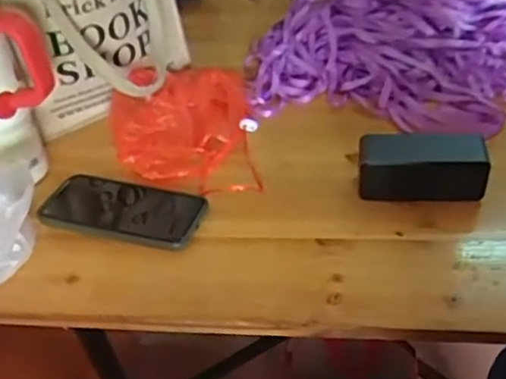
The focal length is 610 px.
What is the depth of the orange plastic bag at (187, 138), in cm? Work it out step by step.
Opposite edges: (111, 130), (246, 131)
Actual size ≈ 15.5 cm
Apparent size = √((246 - 111)² + (131 - 130)²) = 135 px
Distance from the camera = focal length · actual size / apparent size = 610 · 15.5 / 135 = 70.0 cm
